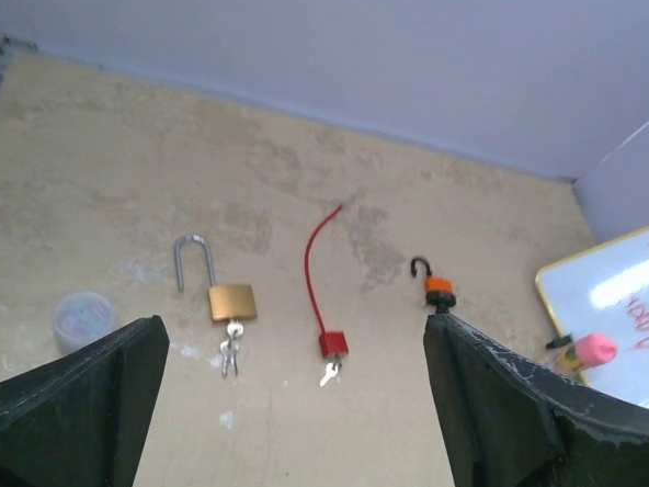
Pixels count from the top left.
Query: depth check: the spot at pixel (646,215) vs the spot at pixel (225,75), which is farther
Result: spot at pixel (646,215)
Query: i need the depth for the spot at pixel (116,216)
[millimeters] Just the number.
Result: 612
Query: How much distance separates the camera from the spot at pixel (416,68)? [millimeters] Just the number.
Result: 813
Query: Looking at this photo, would you say the spot at pixel (470,411) is nearer to the camera than the spot at pixel (154,425)? Reply YES or NO.
Result: YES.
Query: Please report the distance between the lens and the spot at pixel (59,268). [millimeters] Just the number.
Result: 551
